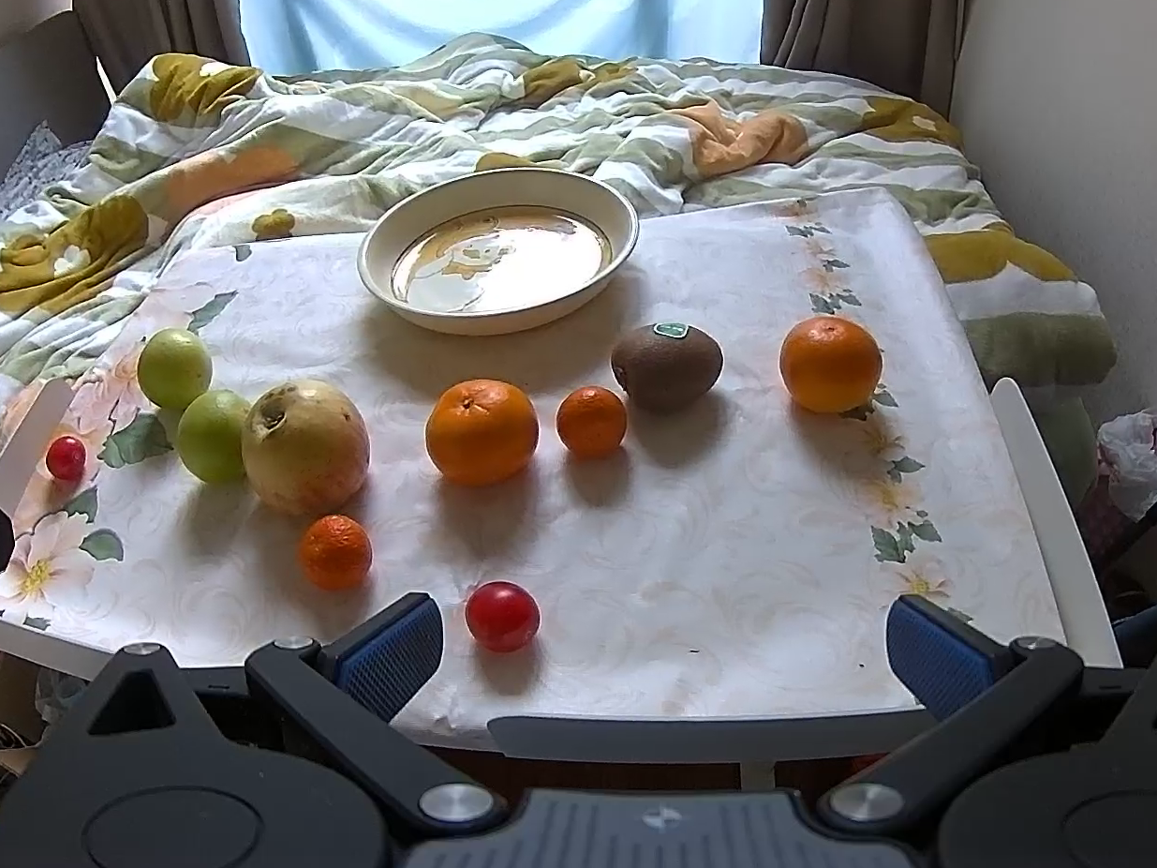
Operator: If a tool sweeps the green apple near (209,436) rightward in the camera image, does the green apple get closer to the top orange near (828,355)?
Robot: Yes
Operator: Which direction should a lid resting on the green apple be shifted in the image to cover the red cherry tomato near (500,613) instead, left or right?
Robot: Right
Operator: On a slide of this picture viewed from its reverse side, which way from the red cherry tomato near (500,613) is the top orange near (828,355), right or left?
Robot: Left
